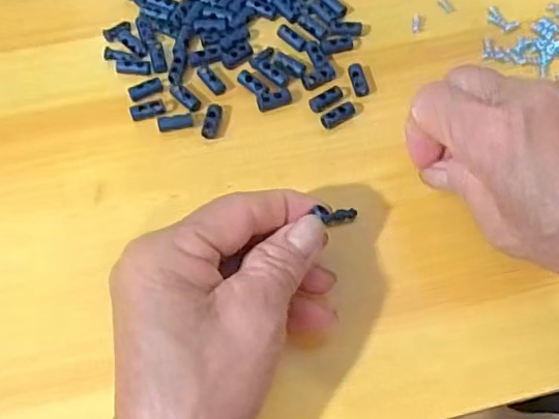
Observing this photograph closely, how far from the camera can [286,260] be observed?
0.230 metres

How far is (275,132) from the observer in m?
0.312

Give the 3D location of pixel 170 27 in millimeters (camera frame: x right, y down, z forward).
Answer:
(-62, -102, 336)

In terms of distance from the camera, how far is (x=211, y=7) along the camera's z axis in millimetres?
342

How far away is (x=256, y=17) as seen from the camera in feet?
1.123

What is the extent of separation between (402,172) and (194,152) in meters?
0.107

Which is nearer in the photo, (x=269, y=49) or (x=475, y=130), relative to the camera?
(x=475, y=130)

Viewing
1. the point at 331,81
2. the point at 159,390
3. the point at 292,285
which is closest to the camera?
the point at 159,390

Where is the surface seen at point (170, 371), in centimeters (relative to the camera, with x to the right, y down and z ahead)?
(-3.6, 5.3, 19.4)

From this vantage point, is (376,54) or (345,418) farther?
(376,54)

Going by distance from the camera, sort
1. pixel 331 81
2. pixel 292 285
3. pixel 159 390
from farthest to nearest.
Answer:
pixel 331 81
pixel 292 285
pixel 159 390

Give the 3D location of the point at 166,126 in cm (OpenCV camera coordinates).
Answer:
(-5.9, -4.3, 30.9)

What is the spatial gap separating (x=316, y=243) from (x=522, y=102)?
0.096m

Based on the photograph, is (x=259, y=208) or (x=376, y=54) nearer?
(x=259, y=208)

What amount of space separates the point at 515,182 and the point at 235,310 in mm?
117

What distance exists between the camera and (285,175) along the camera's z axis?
30.2 centimetres

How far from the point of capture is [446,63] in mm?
336

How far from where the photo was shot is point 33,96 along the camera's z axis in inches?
12.92

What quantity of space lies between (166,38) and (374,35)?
0.118 meters

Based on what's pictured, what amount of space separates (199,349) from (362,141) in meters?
0.159

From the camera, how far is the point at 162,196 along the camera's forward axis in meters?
0.292

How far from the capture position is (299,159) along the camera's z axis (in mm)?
307

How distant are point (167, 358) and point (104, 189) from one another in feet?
0.408
